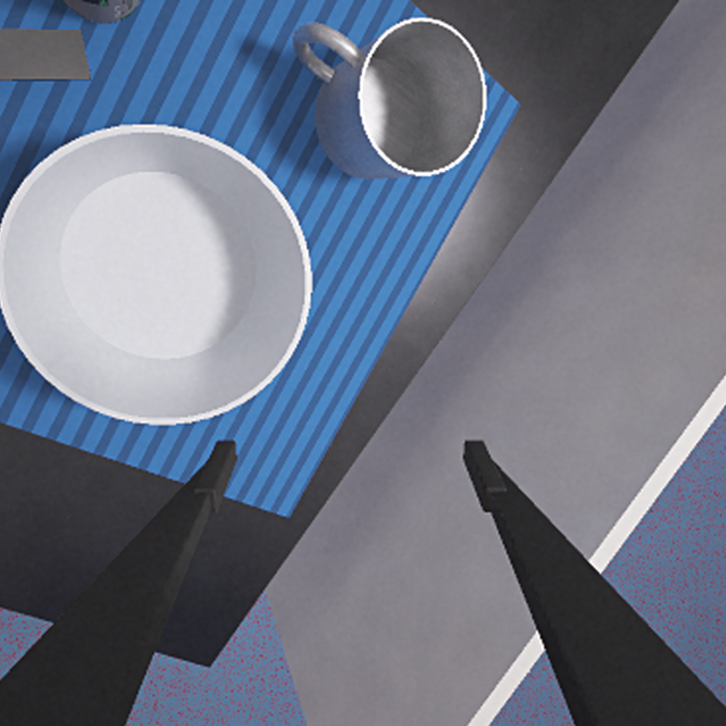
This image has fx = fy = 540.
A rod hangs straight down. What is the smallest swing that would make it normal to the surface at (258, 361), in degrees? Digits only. 84
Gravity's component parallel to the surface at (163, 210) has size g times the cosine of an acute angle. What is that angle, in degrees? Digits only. 90
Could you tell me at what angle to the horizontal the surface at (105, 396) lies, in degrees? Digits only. 87
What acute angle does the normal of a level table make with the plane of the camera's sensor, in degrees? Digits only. 63
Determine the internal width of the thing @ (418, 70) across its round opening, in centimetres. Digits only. 8
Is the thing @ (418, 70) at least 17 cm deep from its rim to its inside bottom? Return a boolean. False
